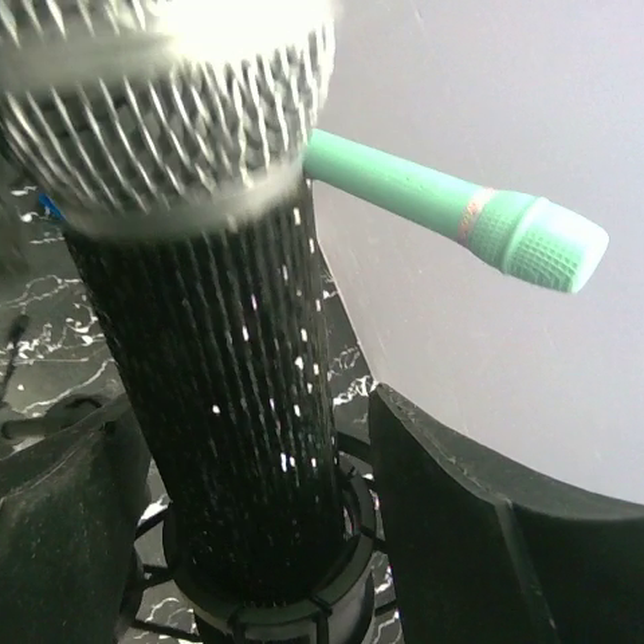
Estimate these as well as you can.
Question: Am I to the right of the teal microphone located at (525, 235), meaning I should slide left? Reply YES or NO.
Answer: NO

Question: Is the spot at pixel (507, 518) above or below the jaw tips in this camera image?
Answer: below

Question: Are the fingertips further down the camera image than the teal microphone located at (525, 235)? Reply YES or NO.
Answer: YES

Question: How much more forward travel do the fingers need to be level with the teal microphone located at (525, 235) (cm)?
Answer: 13.5 cm

